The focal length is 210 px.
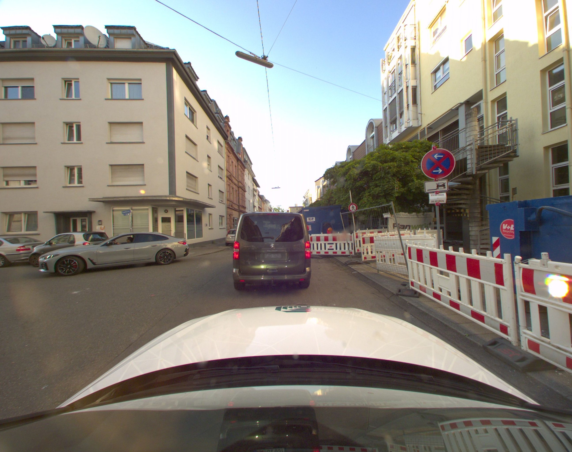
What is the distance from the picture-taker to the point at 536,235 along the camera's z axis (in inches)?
128

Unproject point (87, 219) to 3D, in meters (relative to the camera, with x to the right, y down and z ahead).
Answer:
(-12.65, -0.36, 13.40)

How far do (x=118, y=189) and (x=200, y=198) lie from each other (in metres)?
5.66

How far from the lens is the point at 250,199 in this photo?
45.4 meters

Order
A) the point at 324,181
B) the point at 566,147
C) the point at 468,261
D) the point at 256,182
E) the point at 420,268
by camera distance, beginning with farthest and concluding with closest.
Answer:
1. the point at 256,182
2. the point at 324,181
3. the point at 566,147
4. the point at 420,268
5. the point at 468,261

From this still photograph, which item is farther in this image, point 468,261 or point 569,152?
point 569,152

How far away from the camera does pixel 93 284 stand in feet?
20.6

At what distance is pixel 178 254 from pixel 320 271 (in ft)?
21.1

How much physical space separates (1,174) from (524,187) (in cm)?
2799

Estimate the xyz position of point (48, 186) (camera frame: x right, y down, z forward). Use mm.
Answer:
(-15154, -2386, 13430)

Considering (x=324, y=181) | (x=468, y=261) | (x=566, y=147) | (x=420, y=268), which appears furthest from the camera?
(x=324, y=181)

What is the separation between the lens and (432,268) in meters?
3.71

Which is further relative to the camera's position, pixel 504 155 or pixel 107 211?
pixel 107 211

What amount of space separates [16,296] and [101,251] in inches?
104

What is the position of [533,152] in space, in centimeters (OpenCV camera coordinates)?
(943, -276, 828)

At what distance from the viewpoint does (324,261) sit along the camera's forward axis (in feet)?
31.0

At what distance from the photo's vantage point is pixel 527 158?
850 centimetres

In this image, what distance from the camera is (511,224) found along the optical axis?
342 cm

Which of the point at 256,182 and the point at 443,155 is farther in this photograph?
the point at 256,182

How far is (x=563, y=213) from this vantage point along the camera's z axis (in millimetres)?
2895

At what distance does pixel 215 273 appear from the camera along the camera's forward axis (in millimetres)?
6995

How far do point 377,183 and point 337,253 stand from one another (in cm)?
352

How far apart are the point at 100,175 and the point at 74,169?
3.09 m
